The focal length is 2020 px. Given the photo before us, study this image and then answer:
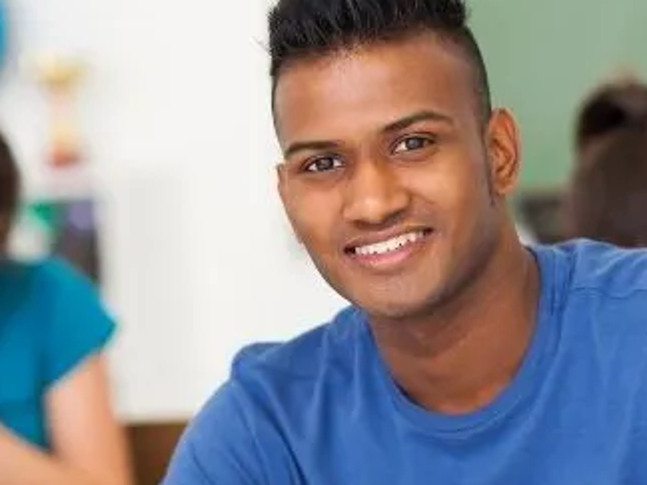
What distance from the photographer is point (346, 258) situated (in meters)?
1.58

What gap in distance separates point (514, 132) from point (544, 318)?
155mm

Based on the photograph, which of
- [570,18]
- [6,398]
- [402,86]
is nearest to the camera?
[402,86]

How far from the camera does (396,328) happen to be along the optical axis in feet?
5.32

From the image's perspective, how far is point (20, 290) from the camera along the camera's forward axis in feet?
8.61

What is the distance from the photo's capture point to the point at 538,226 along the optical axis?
386 cm

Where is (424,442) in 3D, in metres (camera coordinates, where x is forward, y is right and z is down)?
(1.60, 0.08, 0.16)

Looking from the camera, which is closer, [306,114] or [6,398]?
[306,114]

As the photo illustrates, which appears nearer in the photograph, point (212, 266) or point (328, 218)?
point (328, 218)

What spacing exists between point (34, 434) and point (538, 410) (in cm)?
117

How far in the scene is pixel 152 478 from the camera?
8.27 feet

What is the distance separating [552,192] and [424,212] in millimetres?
2465

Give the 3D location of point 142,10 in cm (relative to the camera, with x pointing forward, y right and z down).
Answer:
(451, -41, -52)

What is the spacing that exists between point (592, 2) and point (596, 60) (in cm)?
11

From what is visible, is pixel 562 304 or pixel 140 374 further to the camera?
pixel 140 374

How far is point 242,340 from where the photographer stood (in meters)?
4.52

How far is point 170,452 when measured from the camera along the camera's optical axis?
2.48 meters

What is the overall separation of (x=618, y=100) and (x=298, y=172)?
0.80 metres

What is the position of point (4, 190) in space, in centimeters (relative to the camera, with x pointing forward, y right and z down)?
(244, -39, -6)

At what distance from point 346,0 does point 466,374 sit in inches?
12.3

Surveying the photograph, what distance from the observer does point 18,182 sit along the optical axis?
2495 mm

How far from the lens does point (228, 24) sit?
14.5 feet

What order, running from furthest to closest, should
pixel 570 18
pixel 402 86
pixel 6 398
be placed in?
pixel 570 18
pixel 6 398
pixel 402 86
